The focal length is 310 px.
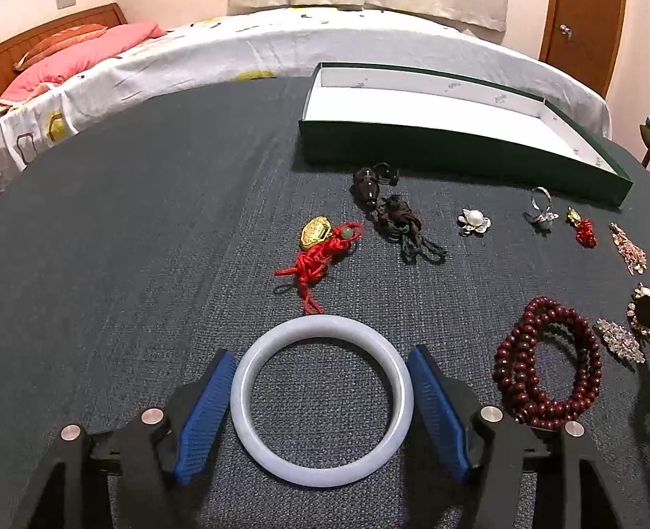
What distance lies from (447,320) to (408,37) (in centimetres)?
54.9

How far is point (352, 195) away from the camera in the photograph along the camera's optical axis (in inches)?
7.69

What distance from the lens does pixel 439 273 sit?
0.503ft

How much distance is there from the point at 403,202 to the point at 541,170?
0.14 meters

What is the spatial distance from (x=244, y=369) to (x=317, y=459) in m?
0.04

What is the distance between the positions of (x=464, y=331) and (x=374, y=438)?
0.211ft

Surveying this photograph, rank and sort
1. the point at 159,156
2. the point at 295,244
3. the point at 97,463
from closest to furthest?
the point at 97,463 → the point at 295,244 → the point at 159,156

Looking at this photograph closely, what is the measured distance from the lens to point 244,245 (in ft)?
0.55

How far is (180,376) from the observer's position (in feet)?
0.38

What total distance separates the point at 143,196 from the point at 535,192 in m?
0.32

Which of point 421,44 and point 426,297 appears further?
point 421,44

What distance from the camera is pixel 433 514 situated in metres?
0.08

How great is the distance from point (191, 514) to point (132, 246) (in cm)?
15.7

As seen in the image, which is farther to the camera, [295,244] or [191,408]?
[295,244]

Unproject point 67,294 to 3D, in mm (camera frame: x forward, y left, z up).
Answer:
(143, 162, -17)

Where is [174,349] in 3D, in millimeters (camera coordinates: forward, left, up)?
(125, 68, -38)

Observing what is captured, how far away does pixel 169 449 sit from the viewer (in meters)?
0.06

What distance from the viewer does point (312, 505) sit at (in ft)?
0.28

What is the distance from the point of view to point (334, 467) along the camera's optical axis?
9.4 centimetres

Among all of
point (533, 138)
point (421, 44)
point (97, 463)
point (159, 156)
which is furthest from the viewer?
point (421, 44)

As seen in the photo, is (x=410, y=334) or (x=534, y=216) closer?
(x=410, y=334)

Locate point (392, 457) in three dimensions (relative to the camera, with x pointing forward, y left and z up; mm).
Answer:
(96, -25, -71)

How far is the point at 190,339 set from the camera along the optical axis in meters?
0.13
